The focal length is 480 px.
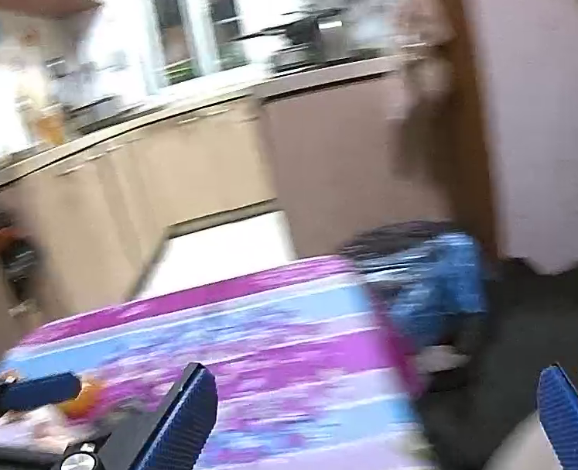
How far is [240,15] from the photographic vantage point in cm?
313.9

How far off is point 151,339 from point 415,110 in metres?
0.909

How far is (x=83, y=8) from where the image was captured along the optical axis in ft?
9.510

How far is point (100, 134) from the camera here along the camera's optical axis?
2.197 meters

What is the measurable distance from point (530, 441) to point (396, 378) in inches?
6.45

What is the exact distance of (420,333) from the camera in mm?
1067

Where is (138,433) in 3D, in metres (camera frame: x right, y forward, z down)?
(-0.033, 0.091, 0.041)

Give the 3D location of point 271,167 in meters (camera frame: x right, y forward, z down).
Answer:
(-0.056, 1.423, -0.200)

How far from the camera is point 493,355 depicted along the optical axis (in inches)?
36.82

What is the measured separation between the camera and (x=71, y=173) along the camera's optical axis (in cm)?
180.2

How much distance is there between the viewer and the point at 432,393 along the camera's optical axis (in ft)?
3.482

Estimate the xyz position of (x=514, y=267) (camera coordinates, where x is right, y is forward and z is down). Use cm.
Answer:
(61.2, 120.0, 9.0)

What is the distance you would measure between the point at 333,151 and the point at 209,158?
5.535 feet

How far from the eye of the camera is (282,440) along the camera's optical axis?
15.00 inches

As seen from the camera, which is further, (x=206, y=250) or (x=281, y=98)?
(x=206, y=250)

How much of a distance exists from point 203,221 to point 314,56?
5.481ft

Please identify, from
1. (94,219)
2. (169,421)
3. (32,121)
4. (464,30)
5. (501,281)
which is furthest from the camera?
(32,121)

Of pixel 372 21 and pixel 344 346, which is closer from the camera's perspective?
pixel 344 346

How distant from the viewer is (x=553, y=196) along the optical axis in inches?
46.14

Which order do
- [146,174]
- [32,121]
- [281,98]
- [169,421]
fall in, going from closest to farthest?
[169,421]
[281,98]
[32,121]
[146,174]

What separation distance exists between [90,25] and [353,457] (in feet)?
11.440

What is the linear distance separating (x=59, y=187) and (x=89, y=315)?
3.652 ft

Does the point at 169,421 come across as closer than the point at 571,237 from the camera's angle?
Yes
